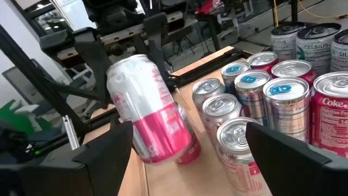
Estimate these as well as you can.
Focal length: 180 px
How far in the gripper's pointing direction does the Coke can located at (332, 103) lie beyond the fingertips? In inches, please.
The fingertips would draw even with the Coke can located at (332, 103) after a forward move of 3.8 inches.

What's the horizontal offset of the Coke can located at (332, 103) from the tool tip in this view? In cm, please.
The left/right gap between the gripper fingers and the Coke can located at (332, 103) measures 17.2 centimetres right.

